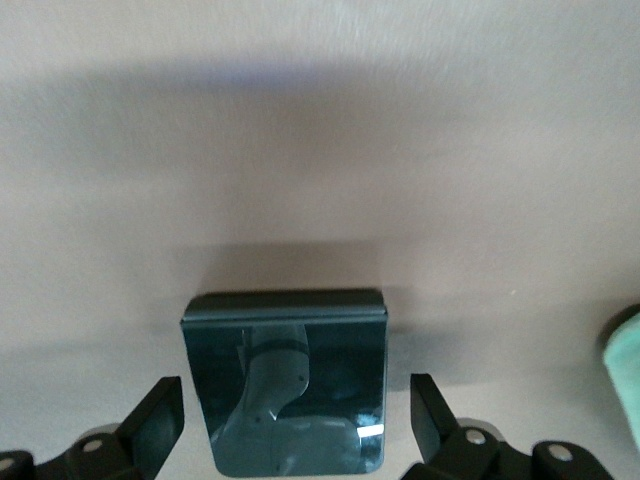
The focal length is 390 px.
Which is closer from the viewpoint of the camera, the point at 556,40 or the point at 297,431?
the point at 556,40

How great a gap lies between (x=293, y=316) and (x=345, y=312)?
18mm

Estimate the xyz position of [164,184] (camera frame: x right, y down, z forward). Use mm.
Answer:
(-53, -19, 129)

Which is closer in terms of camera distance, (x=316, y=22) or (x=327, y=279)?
(x=316, y=22)

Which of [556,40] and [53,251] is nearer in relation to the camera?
[556,40]

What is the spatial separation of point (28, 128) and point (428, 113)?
12.6cm

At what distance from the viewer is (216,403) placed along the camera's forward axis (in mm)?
144

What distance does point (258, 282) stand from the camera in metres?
0.144

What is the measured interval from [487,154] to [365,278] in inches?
2.32

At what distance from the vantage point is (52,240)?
0.137 metres

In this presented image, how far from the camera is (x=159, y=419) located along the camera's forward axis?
0.128 metres

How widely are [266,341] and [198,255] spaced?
0.039 meters

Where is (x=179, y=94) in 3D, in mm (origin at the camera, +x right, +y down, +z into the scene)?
(-44, -45, 117)

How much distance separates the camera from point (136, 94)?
0.385 ft

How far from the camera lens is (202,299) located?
0.477 ft

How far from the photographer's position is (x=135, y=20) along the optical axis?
0.109m

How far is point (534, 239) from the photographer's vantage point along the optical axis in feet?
0.446

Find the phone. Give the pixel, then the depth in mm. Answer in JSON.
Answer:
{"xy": [284, 379], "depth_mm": 139}
